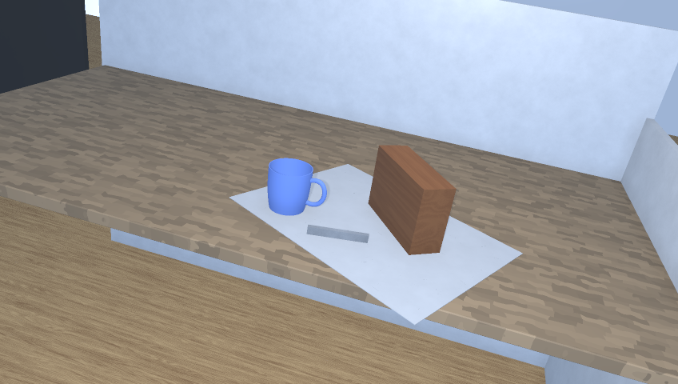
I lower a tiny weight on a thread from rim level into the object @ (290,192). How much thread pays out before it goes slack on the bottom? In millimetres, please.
Around 87 millimeters

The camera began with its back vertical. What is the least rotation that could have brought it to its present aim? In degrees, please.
Around 26°

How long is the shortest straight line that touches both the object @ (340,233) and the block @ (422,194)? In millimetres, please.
Around 64 millimeters

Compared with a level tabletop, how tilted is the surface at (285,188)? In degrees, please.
Around 88°

